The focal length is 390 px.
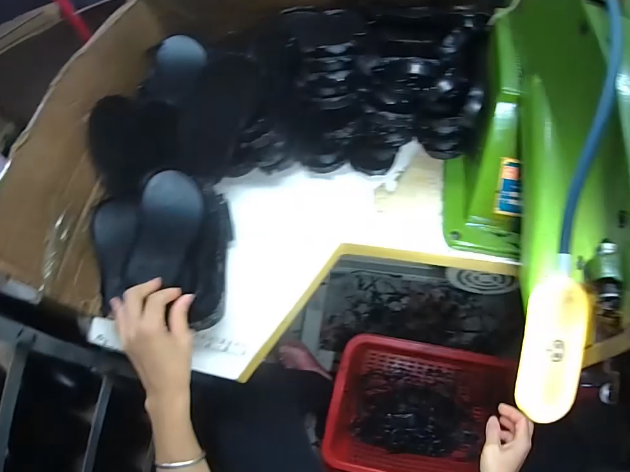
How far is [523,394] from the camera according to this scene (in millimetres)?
180

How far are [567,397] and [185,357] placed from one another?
347 millimetres

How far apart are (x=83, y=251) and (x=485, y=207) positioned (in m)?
0.582

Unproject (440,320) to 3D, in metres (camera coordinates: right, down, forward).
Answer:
(0.423, 0.274, 1.250)

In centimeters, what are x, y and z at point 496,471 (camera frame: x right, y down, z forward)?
(23.7, 28.5, 39.1)

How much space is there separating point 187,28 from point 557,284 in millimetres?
729

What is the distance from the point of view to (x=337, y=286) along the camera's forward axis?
133.9 cm

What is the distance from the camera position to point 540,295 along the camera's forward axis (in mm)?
185

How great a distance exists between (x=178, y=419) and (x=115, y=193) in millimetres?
346

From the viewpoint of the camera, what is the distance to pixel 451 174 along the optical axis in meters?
0.542

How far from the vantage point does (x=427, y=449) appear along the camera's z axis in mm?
1015

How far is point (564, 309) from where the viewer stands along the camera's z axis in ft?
0.574

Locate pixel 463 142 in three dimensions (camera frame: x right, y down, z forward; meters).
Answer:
(0.211, -0.137, 0.521)

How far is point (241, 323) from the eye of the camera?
49.9 centimetres

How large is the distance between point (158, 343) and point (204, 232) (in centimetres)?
18.4

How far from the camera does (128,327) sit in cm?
36.5

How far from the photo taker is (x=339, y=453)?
3.184ft
